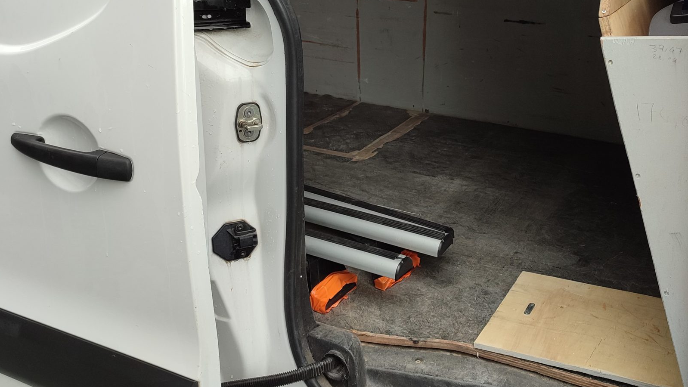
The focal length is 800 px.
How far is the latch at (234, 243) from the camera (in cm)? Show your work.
Opposite edges: (211, 239), (257, 239)
Real size ≈ 7.4 cm
Apparent size = 257 − 211 = 46 px
Depth = focal length × real size / apparent size = 800 × 7.4 / 46 = 128.7 cm
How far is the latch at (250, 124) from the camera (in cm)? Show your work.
Opposite edges: (248, 102), (248, 142)
Real size ≈ 6.2 cm
Apparent size = 142 − 102 = 40 px
Depth = focal length × real size / apparent size = 800 × 6.2 / 40 = 124.0 cm
